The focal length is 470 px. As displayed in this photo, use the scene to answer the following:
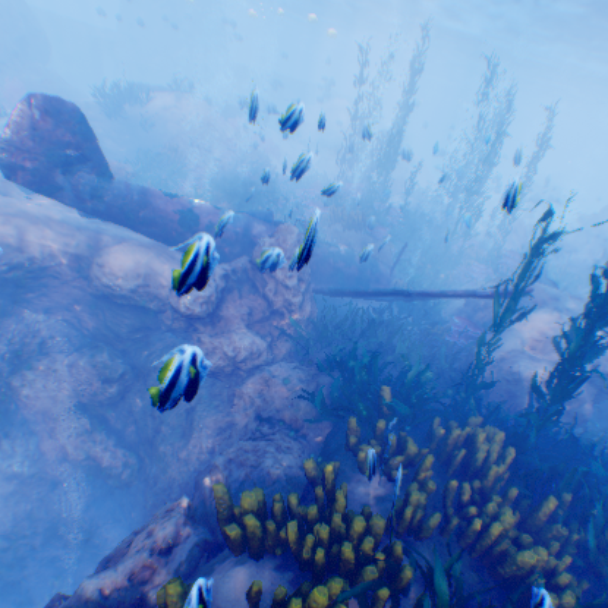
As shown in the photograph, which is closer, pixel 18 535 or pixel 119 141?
pixel 18 535

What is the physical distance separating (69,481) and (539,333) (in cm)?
1269

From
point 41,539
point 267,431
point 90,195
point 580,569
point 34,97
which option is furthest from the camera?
point 41,539

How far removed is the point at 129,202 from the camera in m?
10.9

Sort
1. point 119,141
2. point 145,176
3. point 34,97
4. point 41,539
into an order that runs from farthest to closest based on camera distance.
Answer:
point 119,141, point 145,176, point 41,539, point 34,97

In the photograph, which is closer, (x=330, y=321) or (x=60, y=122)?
(x=60, y=122)

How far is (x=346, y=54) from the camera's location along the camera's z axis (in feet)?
252

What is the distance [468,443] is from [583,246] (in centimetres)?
2890

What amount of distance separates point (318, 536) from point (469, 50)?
50932 mm

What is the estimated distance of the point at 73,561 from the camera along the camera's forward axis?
13.5m

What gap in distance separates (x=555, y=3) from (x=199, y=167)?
21.2m

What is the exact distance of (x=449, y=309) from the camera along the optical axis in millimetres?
16400

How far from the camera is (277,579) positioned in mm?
4410

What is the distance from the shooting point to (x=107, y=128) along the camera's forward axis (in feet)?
79.4

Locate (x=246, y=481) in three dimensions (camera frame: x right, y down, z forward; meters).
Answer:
(-0.78, 2.45, 6.16)

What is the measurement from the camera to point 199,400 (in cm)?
1013

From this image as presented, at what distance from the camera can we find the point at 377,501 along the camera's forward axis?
559 centimetres

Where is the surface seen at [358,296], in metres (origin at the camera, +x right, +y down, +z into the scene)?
(1.38, -0.11, 11.87)

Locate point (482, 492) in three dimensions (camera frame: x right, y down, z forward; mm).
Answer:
(2408, 2552, 5939)

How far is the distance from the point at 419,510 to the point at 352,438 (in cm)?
164

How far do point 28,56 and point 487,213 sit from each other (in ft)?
132

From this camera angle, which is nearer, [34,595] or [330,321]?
[330,321]

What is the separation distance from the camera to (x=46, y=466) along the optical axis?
11.8 metres
